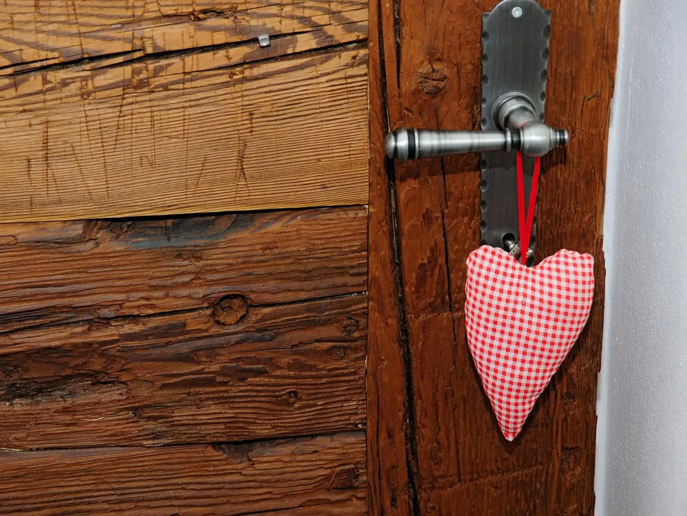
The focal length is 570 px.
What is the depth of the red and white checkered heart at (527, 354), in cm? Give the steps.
Edge pixels: (515, 258), (506, 440)
Actual span ≈ 16.5 cm
Span in the image = √((515 − 506)² + (440 − 258)²) = 182 px
Depth = focal length × actual span / span in the image = 570 × 16.5 / 182 = 51.7 cm
